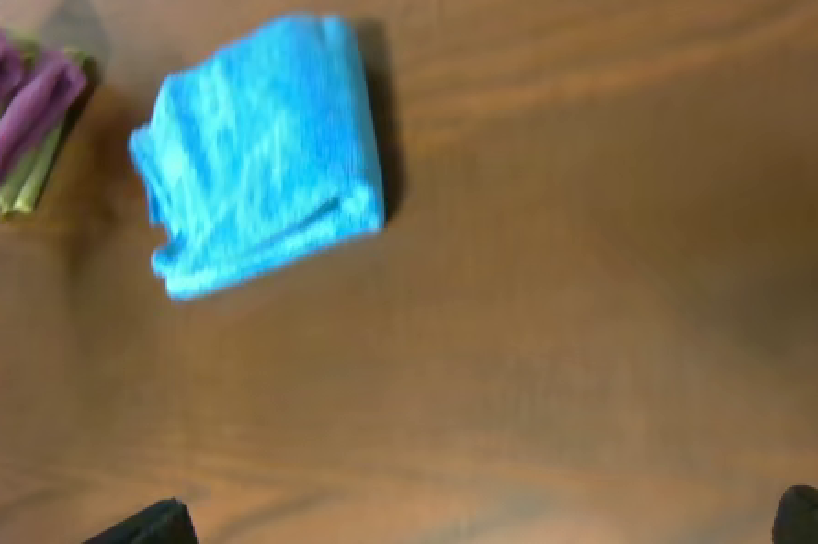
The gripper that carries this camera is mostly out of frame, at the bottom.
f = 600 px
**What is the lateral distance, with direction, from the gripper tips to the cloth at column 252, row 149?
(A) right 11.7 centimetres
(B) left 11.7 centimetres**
B

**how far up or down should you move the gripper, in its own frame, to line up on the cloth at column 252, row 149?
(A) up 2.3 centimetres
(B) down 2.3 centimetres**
A

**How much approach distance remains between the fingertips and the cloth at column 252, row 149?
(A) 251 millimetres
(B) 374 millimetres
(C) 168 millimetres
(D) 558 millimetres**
A

